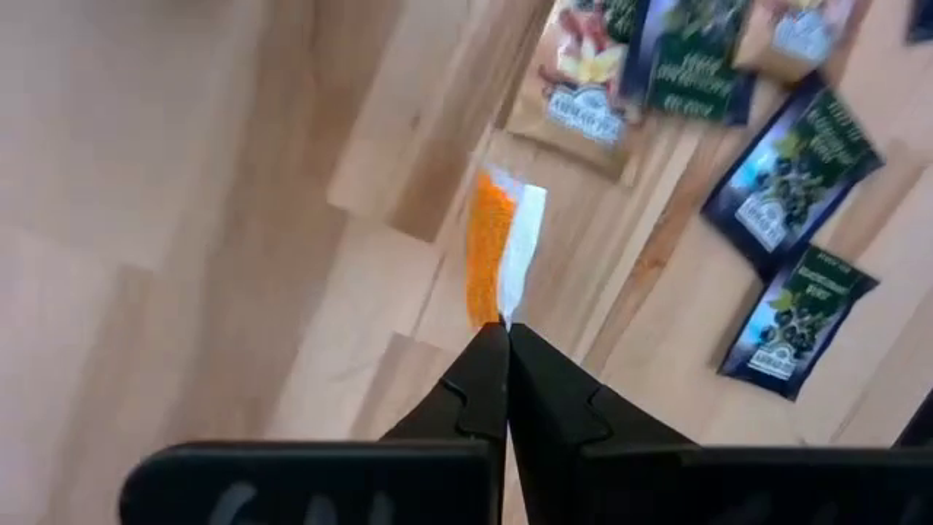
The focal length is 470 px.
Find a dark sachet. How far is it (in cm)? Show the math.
Pixel: (818, 286)
Edge pixels: (752, 382), (840, 260)
Size in the image = √((840 − 752)² + (382 − 260)²) = 150 px
True size ≈ 7.5 cm
Depth = focal length × true size / size in the image = 470 × 7.5 / 150 = 23.5 cm
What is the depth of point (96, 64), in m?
0.147
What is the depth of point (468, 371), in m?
0.080
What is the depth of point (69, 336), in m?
0.168
